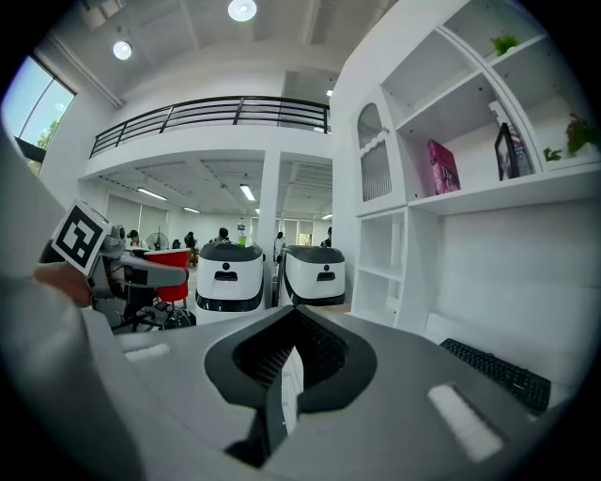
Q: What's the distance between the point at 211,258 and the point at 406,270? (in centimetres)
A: roughly 110 centimeters
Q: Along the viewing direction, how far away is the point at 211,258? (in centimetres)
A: roughly 90 centimeters
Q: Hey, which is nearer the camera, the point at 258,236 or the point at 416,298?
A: the point at 416,298
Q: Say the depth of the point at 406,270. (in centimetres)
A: roughly 40 centimeters
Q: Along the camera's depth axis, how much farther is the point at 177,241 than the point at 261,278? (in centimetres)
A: roughly 330 centimeters
